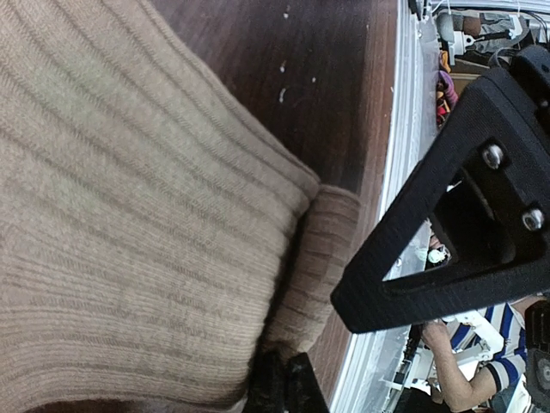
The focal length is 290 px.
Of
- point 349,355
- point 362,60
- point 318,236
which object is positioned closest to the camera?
point 318,236

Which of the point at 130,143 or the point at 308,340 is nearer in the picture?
the point at 130,143

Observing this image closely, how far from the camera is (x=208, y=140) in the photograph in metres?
0.062

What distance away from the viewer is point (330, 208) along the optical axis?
0.323 feet

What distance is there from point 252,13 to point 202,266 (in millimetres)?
70

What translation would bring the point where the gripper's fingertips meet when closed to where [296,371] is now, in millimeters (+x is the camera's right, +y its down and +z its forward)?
(3, -7, -16)

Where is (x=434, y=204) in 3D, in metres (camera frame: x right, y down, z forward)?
(0.041, -0.003, 0.071)

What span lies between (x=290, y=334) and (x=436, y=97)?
0.607m

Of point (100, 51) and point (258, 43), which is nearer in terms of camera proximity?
point (100, 51)

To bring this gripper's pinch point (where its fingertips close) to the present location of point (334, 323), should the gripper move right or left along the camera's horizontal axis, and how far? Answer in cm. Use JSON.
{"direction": "right", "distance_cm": 2.9}

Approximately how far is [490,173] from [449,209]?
0.030 metres

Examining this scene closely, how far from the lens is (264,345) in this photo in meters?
0.087

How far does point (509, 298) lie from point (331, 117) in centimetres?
9.6

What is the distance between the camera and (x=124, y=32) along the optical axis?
4.1 cm

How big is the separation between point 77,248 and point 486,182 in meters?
0.100

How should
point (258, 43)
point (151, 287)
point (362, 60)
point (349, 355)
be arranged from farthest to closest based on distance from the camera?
point (349, 355) > point (362, 60) > point (258, 43) > point (151, 287)

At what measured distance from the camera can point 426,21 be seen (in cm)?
36.3

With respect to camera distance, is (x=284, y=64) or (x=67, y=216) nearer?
(x=67, y=216)

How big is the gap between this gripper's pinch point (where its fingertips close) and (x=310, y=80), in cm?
10.4

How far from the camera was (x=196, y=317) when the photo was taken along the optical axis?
2.46 inches

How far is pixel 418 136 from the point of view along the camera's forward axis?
30.6cm

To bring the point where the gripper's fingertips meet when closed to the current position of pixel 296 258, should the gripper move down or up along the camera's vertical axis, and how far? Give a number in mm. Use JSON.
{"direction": "up", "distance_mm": 39}

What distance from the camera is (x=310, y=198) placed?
99 mm

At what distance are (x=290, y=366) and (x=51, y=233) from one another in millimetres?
73

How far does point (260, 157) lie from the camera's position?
7.8cm

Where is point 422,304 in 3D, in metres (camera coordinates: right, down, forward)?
(0.039, 0.025, 0.072)

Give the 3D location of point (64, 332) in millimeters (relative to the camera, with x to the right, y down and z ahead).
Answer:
(-36, 19, 36)
